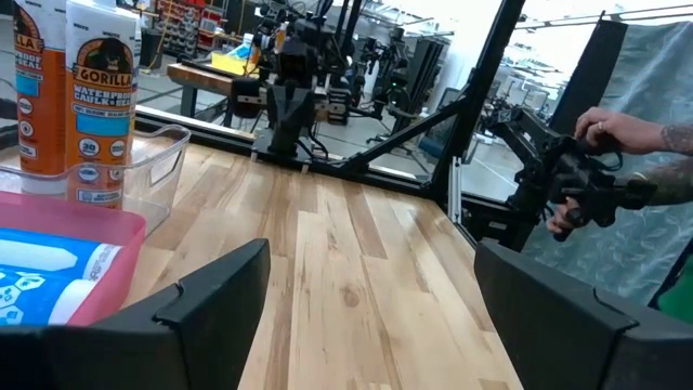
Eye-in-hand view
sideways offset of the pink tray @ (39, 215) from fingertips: left 27.8 centimetres
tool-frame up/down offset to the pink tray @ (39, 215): down 6.1 centimetres
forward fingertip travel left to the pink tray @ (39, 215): 17.9 centimetres
